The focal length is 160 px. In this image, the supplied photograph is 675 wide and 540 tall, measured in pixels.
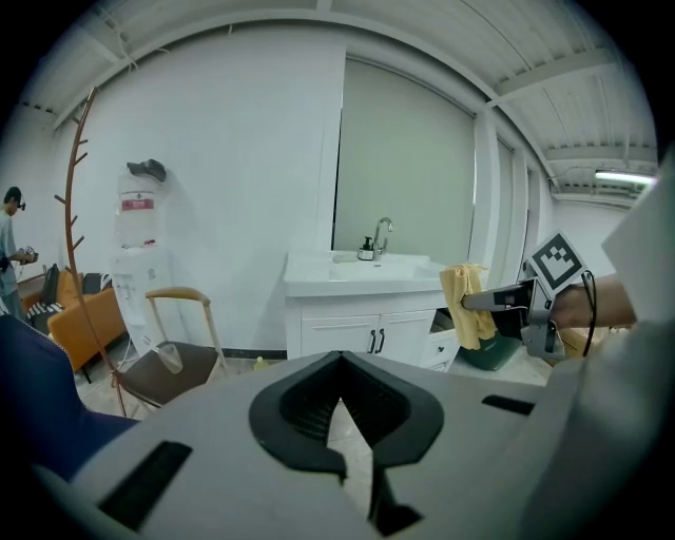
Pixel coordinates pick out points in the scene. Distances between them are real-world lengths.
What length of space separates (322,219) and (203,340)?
1232 mm

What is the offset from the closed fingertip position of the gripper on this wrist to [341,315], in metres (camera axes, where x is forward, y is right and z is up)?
(0.430, 0.006, -0.103)

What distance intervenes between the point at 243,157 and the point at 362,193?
785mm

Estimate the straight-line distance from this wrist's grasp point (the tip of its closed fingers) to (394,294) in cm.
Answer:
50.2

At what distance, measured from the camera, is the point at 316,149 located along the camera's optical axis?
2.612ft

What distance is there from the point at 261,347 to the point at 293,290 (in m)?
0.889

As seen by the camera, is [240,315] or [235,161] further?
[240,315]

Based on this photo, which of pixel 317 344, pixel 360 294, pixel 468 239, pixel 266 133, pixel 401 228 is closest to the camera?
pixel 360 294

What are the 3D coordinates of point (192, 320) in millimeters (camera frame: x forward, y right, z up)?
(882, -1035, -354)

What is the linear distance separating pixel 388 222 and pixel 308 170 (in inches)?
21.39

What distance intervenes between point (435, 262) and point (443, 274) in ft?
4.177

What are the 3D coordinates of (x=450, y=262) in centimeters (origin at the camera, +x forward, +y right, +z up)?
(136.5, 111.3, 8.6)

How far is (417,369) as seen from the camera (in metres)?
0.077

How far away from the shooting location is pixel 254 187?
0.784 meters

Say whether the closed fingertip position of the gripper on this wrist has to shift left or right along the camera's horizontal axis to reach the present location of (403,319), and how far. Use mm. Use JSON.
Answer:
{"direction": "right", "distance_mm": 264}

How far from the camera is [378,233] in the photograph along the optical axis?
3.044 ft

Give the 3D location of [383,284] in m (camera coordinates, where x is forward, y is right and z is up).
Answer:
(0.512, 0.152, -0.044)

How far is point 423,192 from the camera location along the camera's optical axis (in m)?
1.125

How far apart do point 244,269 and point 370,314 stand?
0.775 metres

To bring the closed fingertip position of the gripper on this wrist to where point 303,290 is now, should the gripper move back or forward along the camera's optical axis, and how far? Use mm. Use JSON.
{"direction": "forward", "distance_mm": 334}

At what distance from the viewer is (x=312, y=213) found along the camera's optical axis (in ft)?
2.913

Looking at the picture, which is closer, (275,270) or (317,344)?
(317,344)

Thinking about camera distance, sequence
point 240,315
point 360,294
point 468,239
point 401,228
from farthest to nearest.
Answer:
1. point 468,239
2. point 401,228
3. point 240,315
4. point 360,294

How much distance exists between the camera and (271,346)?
1043mm

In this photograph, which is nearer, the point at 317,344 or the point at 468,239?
the point at 317,344

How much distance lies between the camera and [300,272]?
534 millimetres

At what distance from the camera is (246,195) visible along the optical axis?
0.786 m
